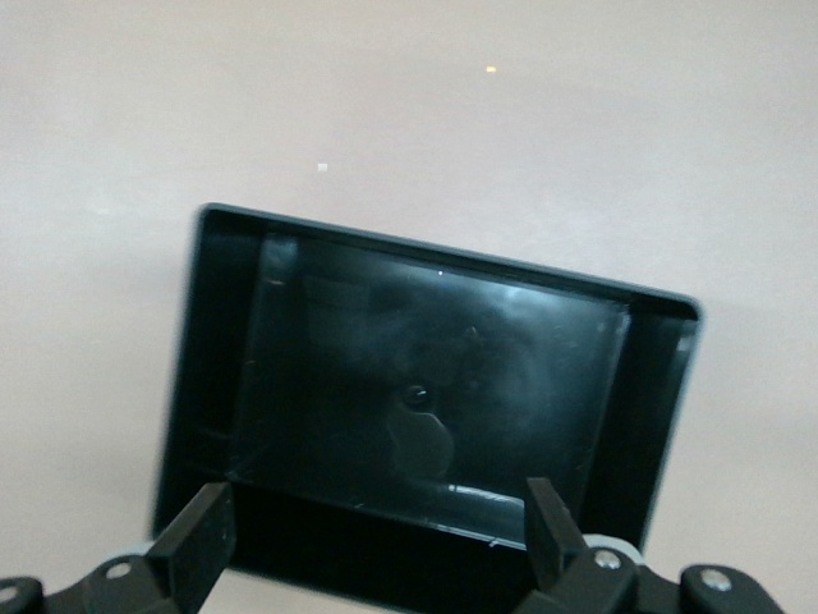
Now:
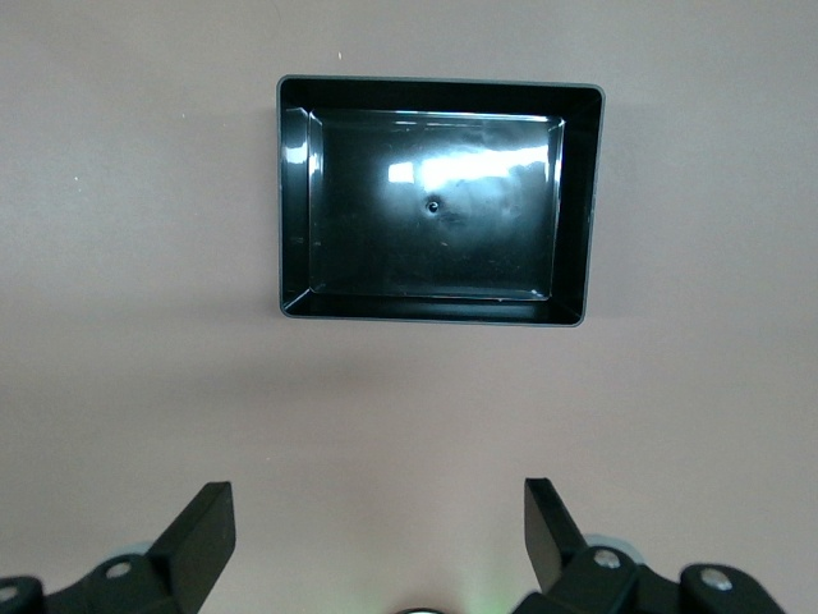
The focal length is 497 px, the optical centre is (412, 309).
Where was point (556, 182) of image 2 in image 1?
[604, 389]
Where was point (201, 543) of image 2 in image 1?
on the gripper
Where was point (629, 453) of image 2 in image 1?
out of view
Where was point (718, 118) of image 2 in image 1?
out of view
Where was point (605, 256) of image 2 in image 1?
[655, 507]
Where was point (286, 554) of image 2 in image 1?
out of view
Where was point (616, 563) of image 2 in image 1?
on the gripper
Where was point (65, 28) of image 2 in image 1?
out of view
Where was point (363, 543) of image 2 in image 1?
out of view
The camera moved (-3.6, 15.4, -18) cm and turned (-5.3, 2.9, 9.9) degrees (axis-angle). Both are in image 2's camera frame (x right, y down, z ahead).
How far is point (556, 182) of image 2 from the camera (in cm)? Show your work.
Same point in image 1: (604, 389)
Lens distortion: small
Corrected for the turn = (604, 389) rotated by (5.3, -2.9, -9.9) degrees = (581, 311)
Disparity in y = 311 − 182 = 129 px
Pixels from centre = 311 − 309 = 2 px
Depth = (focal length × move down − pixels from centre × move ahead) ÷ disparity = (497 × 15.4 − 2 × (-18)) ÷ 129 = (7653.8 − (-36)) ÷ 129 = 7689.8 ÷ 129 = 59.6 cm
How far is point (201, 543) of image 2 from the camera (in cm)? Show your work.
Same point in image 1: it moves with the camera, so can't triangulate
Depth by eye ≈ 12.6 cm
